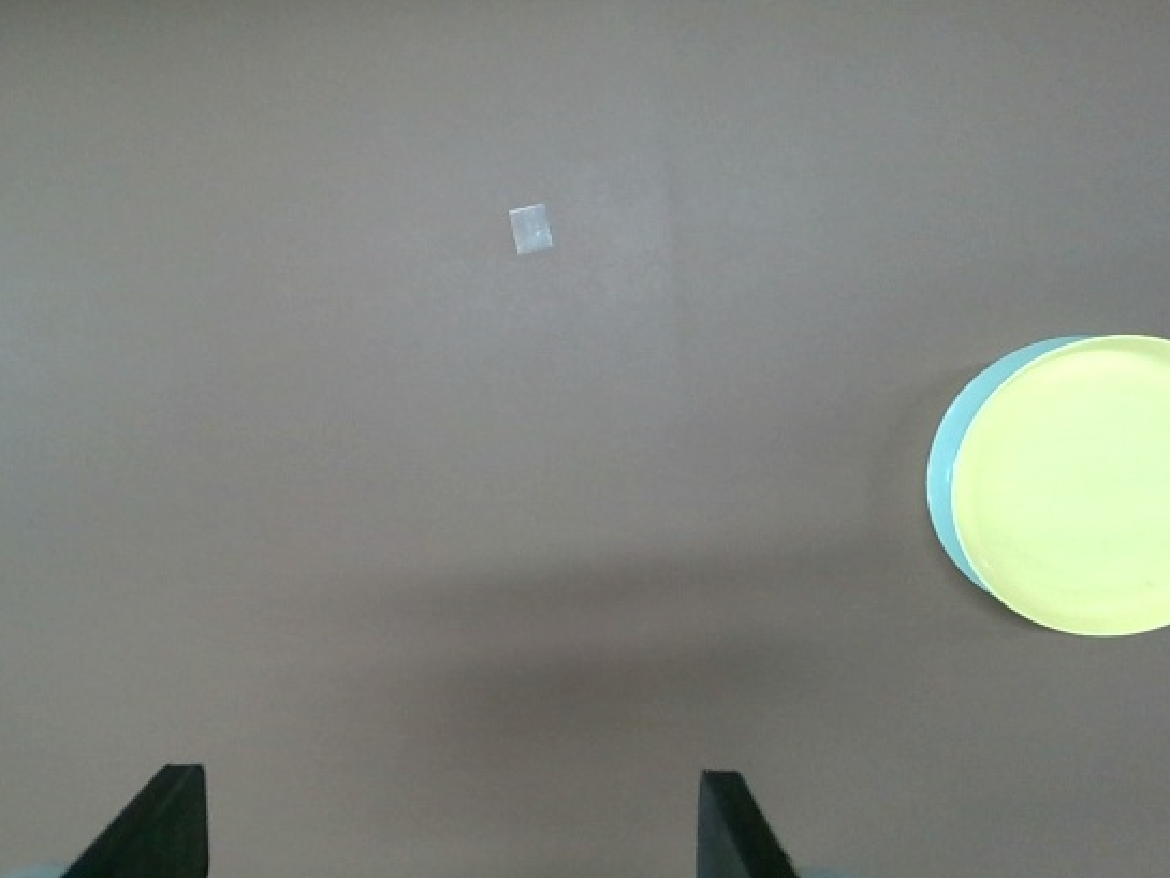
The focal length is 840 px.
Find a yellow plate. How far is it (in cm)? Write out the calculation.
Position in the image: (1070, 469)
Endpoints: (1070, 346), (1070, 632)
Apparent size = 632 - 346 = 286 px
True size ≈ 18.0 cm
Distance from the camera = focal length · true size / apparent size = 840 · 18.0 / 286 = 52.9 cm
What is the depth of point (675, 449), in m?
0.559
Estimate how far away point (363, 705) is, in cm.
61.2
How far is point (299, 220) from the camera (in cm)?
56.7
